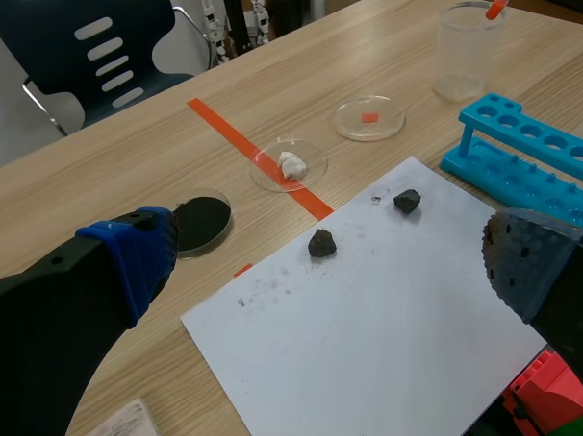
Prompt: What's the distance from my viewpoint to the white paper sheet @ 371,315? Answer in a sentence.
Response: Relative to the camera, the white paper sheet @ 371,315 sits at a depth of 0.313 meters.

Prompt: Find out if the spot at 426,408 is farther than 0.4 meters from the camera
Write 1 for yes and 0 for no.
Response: 0

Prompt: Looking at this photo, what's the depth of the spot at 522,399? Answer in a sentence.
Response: The spot at 522,399 is at a depth of 0.247 meters.

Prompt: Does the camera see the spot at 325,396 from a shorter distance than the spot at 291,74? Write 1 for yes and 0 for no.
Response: 1

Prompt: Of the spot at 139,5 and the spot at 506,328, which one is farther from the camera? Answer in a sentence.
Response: Of the spot at 506,328 and the spot at 139,5, the one farther from the camera is the spot at 139,5.

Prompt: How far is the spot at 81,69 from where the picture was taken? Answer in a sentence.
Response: The photo places the spot at 81,69 at a depth of 1.051 meters.

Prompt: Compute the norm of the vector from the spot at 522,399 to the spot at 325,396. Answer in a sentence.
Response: From the spot at 522,399 to the spot at 325,396 it is 0.134 meters.

